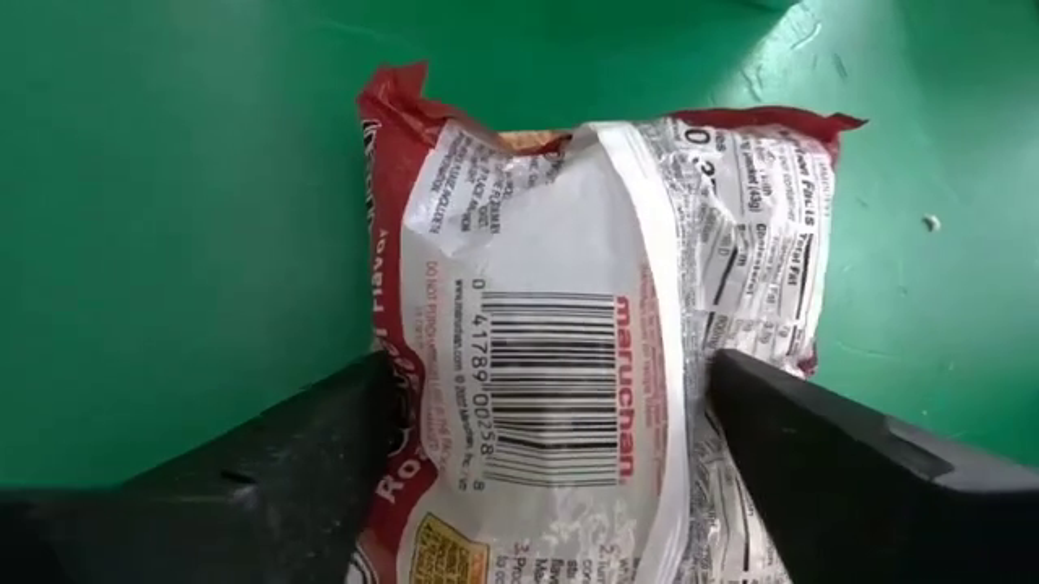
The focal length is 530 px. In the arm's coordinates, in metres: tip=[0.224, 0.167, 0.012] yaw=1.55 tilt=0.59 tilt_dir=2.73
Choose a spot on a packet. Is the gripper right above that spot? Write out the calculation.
Packet: at (593, 250)
Where the gripper would land: (566, 377)
Error right in the image ≈ -0.004 m
Error up in the image ≈ 0.020 m
Image right, in the arm's axes = (cos(yaw), sin(yaw)) = (cos(1.55), sin(1.55)) = (0.021, 1.000)
Image up, in the arm's axes = (-sin(yaw), cos(yaw)) = (-1.000, 0.021)
Move = error right × image right + error up × image up = -0.004 × (0.021, 1.000) + 0.020 × (-1.000, 0.021) = (-0.020, -0.004) m
Goal = tip + move = (0.224, 0.167) + (-0.020, -0.004) = (0.204, 0.163) m
Distance to move = √((-0.020)² + (-0.004)²) = 0.02040 m
Lined up (within 0.02 m)? 0.02040 ≥ 0.02, so no
